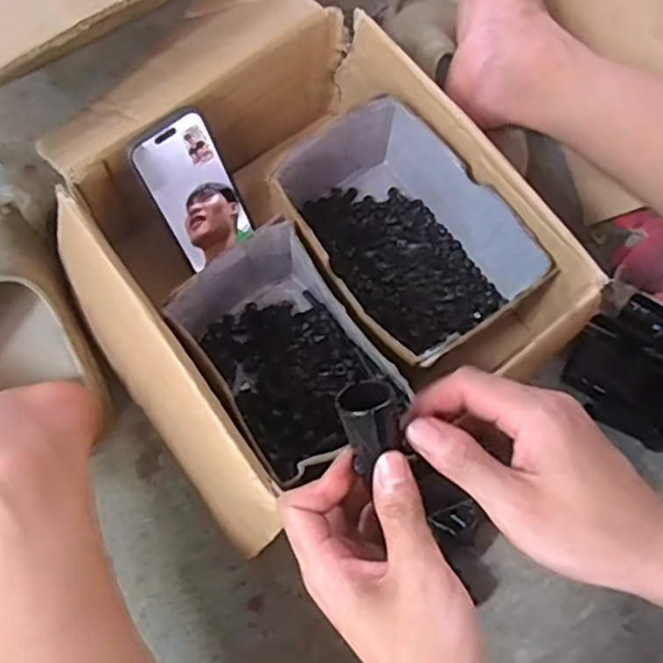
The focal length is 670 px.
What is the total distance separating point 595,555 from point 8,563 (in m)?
0.34

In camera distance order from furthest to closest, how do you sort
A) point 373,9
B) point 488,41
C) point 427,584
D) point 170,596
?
point 373,9, point 488,41, point 170,596, point 427,584

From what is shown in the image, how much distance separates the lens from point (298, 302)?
24.29 inches

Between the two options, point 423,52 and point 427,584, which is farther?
point 423,52

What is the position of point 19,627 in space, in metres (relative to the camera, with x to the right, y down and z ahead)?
(-0.185, 0.176, 0.392)

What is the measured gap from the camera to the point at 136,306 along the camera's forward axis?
0.47 m

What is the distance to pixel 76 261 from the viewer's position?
1.732 ft

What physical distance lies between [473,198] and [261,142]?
0.22 meters

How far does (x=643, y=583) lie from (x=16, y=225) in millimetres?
534

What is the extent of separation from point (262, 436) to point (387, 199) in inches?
10.22

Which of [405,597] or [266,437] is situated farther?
[266,437]

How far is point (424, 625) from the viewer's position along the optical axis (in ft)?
1.00

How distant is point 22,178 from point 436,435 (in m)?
0.51

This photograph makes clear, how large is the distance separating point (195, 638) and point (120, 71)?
55.6 cm

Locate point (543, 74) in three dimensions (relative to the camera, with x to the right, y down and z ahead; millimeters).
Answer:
(183, -223, 582)

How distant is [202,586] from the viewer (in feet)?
1.80

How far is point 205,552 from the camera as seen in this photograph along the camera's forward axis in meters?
0.57

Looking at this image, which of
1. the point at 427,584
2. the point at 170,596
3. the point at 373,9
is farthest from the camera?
the point at 373,9

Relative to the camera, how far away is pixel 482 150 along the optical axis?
0.54 m

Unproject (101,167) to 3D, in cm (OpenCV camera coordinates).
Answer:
(-18.1, -12.9, 51.1)

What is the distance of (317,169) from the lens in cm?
58.8

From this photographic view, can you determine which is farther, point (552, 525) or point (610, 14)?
point (610, 14)

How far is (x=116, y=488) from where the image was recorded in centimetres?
56.0
